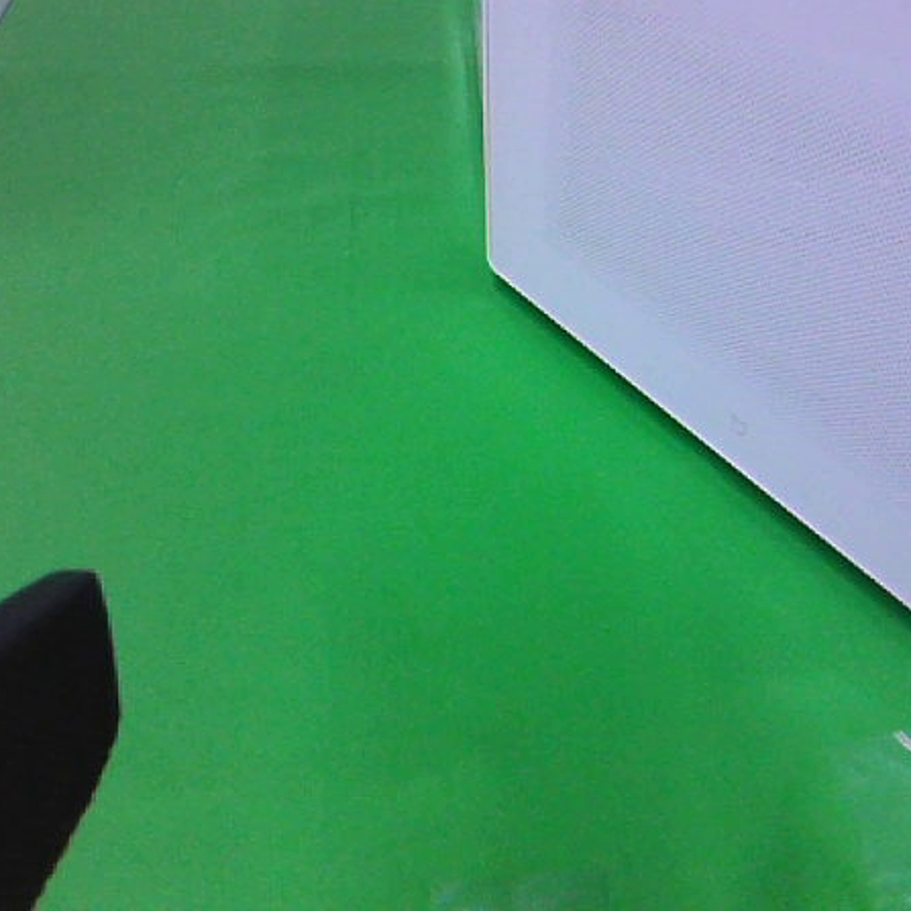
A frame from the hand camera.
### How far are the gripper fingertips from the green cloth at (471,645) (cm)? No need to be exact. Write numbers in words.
thirty-one centimetres

